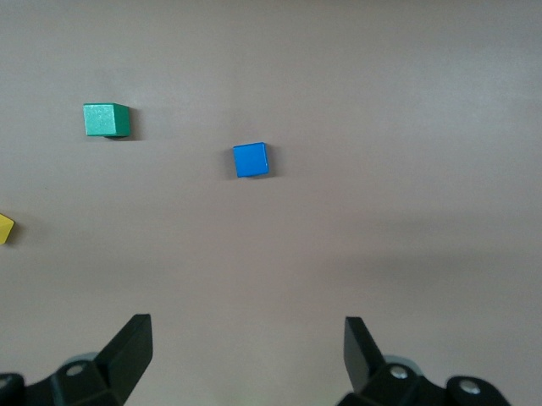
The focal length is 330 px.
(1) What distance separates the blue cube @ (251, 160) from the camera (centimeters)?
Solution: 51.6 centimeters
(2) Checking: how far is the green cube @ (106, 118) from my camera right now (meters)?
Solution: 0.509 meters
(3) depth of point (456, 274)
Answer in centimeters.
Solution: 58.9 centimeters
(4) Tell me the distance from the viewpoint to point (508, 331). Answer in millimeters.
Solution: 606 millimeters
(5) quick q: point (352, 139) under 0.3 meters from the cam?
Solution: no
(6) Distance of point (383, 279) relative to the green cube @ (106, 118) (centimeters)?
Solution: 54.1 centimeters
